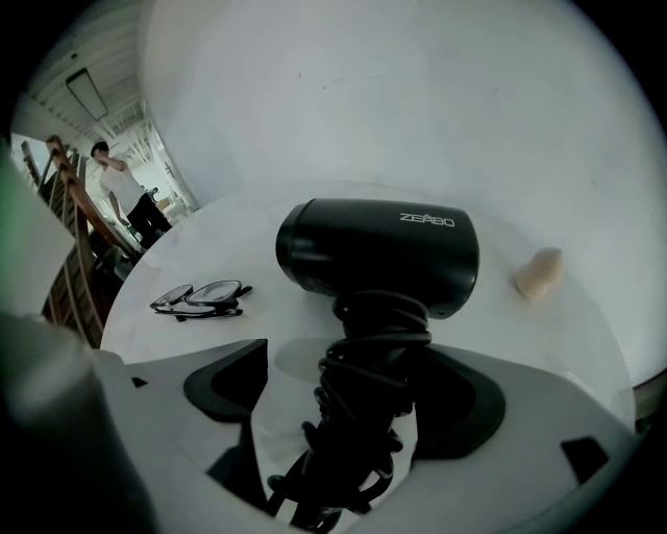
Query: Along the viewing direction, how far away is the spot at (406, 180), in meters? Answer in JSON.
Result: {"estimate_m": 0.341}
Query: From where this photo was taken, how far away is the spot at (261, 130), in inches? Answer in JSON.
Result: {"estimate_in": 15.8}
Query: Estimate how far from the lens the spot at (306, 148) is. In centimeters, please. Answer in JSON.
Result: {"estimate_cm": 39.7}
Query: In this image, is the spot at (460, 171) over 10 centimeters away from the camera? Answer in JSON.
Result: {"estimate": true}
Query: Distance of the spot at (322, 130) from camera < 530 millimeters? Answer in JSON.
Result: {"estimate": true}
